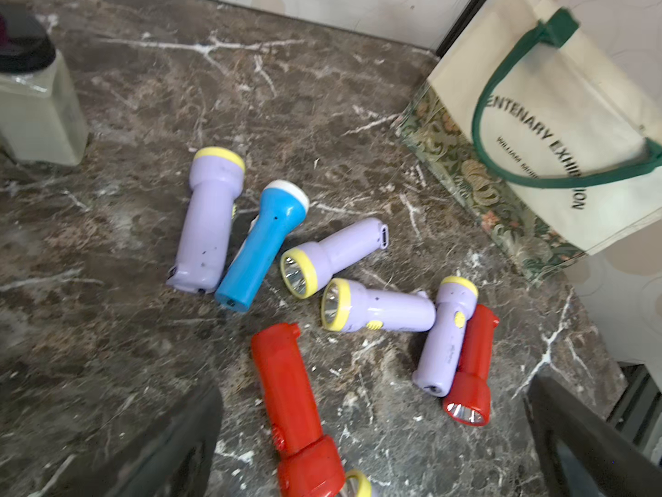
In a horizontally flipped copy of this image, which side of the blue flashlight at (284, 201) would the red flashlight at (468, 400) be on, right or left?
left
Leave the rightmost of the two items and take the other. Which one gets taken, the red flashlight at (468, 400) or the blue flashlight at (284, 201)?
the blue flashlight
